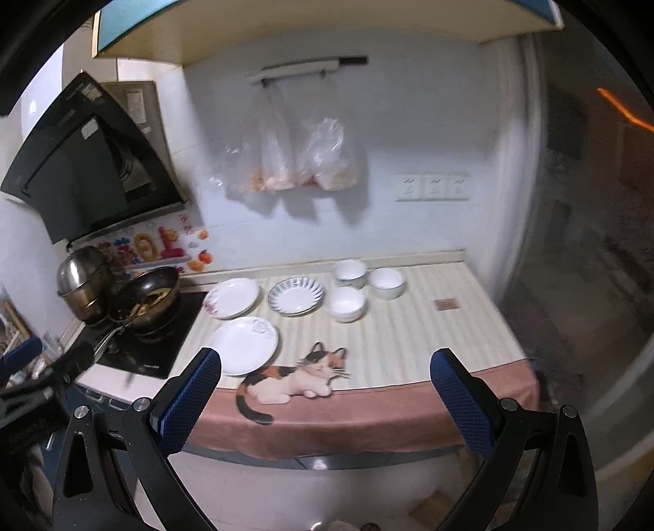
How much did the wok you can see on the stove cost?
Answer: I can't tell its price from a photo.
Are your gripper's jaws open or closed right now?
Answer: My gripper is open, with its two jaws wide apart.
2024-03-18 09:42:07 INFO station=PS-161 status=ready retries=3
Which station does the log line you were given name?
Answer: PS-161
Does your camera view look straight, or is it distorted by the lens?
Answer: The view is distorted, with the curved lines of a wide-angle lens.
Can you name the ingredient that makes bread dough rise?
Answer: Yeast
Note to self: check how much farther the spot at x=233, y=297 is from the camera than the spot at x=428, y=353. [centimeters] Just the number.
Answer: 25.0
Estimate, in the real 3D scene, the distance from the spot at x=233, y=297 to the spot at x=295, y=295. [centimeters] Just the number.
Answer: 22.1
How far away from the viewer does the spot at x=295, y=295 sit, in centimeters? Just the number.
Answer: 81.1
